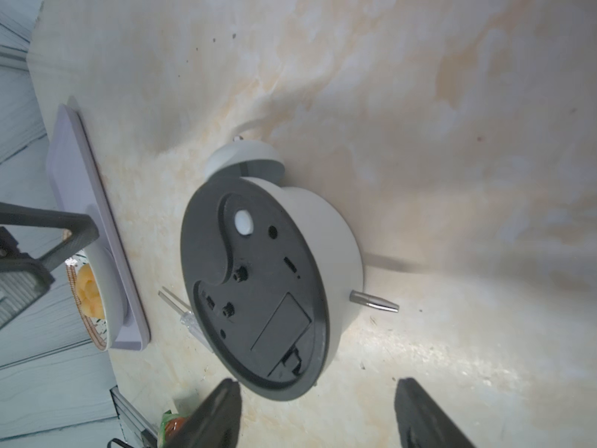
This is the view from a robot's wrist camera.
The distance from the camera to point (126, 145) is 33.3 centimetres.
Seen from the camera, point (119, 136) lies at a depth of 34.2 centimetres.
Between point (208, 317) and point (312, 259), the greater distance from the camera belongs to point (208, 317).
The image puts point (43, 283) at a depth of 13.6 centimetres.
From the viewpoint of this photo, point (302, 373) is 11.6 centimetres away.
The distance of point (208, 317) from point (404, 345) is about 12.1 centimetres.
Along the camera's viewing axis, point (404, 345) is 13.7 centimetres out.
